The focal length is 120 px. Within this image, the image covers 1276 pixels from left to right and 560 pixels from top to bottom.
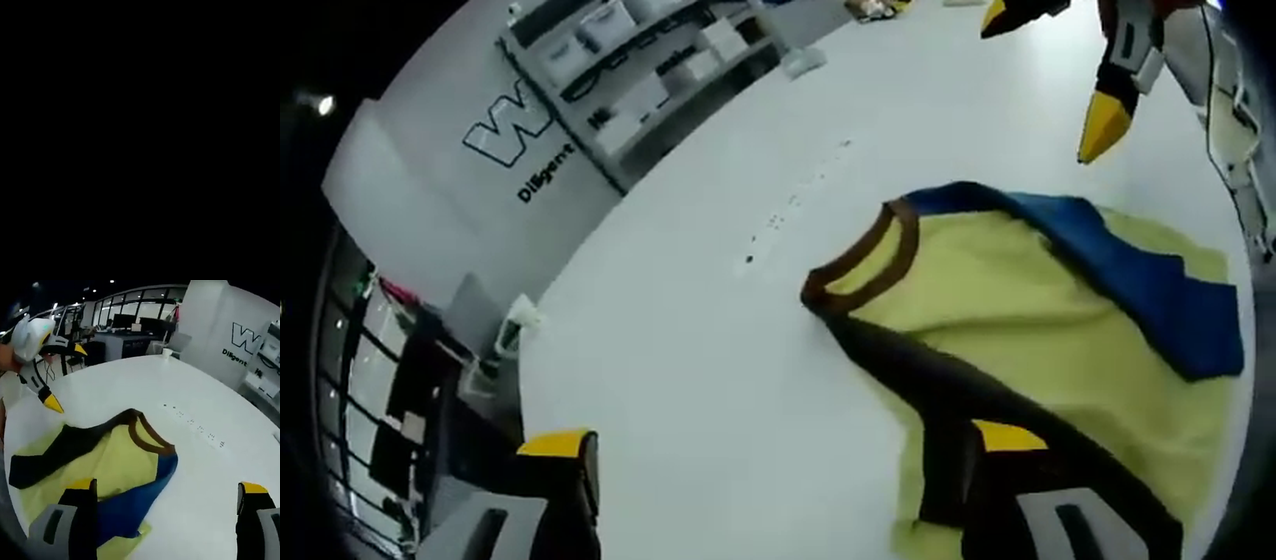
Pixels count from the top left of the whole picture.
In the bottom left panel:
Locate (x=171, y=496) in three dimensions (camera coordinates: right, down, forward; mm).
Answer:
(56, 153, 208)

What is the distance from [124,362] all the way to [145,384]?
0.891ft

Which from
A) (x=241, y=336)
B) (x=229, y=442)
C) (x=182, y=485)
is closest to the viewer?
(x=182, y=485)

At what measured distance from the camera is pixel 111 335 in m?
1.851

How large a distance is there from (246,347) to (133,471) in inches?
101.00

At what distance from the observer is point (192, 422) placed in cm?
36.7

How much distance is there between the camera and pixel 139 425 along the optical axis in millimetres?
325

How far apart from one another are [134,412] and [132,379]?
0.248 metres

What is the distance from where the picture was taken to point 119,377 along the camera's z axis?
524 mm

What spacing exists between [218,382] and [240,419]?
0.384 m

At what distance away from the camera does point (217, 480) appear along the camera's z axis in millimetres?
229

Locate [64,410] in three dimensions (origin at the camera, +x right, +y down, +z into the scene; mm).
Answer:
(-252, -33, 351)

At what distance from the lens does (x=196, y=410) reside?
1.367 feet

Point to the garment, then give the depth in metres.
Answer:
(105,466), 0.236 metres

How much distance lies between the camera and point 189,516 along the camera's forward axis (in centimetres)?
17.4

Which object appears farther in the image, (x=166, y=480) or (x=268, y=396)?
(x=268, y=396)

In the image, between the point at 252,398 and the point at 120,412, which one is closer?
the point at 120,412

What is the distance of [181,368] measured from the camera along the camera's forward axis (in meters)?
0.730
